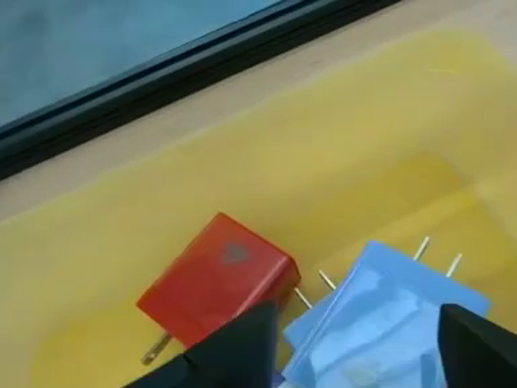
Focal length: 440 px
A tray lid slides in from the camera's right side. Which is hidden first: the red block at column 218, row 278 or the light blue block at column 368, row 340?

The light blue block.

A mislabeled point sits on the light blue block at column 368, row 340 although it was supposed to mark the red block at column 218, row 278. Is the mistake an offset to the left or right?

Right.

